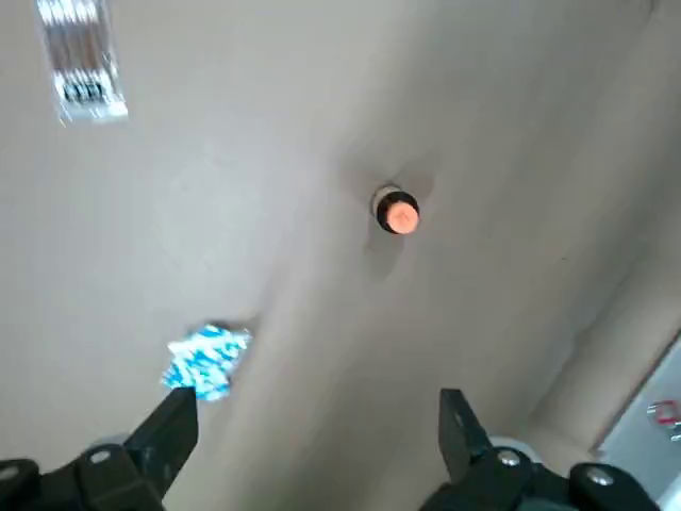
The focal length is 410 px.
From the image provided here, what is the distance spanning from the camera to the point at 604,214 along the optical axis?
1.660ft

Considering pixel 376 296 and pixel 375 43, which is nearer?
pixel 375 43

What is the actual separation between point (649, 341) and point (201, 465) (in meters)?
0.65

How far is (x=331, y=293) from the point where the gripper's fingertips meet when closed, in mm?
371

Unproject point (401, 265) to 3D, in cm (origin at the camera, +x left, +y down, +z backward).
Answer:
(-7.4, 0.5, -51.9)

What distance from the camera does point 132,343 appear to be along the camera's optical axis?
540 millimetres

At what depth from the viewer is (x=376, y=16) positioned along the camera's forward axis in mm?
440

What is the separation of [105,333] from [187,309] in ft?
0.38

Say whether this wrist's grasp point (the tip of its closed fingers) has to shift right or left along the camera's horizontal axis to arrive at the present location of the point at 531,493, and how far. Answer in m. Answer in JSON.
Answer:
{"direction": "right", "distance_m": 0.049}

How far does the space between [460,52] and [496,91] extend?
59 mm

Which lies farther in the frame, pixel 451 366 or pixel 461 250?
pixel 451 366

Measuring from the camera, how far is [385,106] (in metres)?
0.47

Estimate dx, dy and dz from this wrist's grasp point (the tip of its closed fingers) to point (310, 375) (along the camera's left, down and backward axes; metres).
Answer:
(0.035, 0.103, -0.403)

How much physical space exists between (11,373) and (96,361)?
11.6cm

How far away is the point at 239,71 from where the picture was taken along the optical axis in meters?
0.45

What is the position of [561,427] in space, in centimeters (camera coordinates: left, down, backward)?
(-31.5, 23.9, -58.9)

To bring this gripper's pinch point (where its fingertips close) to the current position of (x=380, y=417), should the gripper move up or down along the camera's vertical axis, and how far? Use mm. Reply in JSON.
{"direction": "down", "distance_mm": 170}

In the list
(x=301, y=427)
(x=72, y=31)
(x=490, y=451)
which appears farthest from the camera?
(x=301, y=427)

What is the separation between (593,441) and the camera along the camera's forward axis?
0.60 meters

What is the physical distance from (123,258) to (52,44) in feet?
0.80

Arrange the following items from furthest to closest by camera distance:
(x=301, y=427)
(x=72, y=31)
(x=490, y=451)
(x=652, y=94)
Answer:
1. (x=301, y=427)
2. (x=652, y=94)
3. (x=72, y=31)
4. (x=490, y=451)

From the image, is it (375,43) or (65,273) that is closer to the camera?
(375,43)

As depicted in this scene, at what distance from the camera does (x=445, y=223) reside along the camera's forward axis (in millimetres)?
505

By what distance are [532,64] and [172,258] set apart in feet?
1.56

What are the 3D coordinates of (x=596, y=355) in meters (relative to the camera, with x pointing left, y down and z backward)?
(-0.347, 0.128, -0.559)

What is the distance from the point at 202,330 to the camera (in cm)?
53.1

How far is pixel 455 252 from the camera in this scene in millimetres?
516
